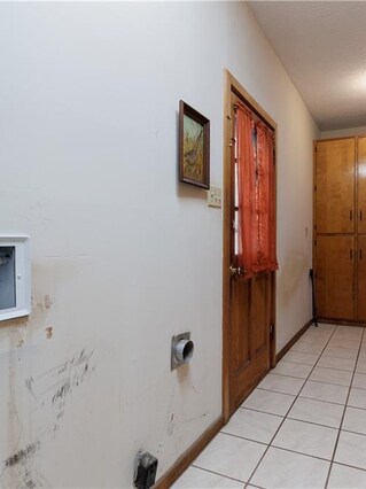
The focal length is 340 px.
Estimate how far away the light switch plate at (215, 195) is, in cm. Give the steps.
Edge pixels: (214, 185), (214, 207)
True size ≈ 12.5 cm
Apparent size = 207 - 185 = 22 px
Depth = focal length · true size / apparent size = 340 · 12.5 / 22 = 193.2 cm
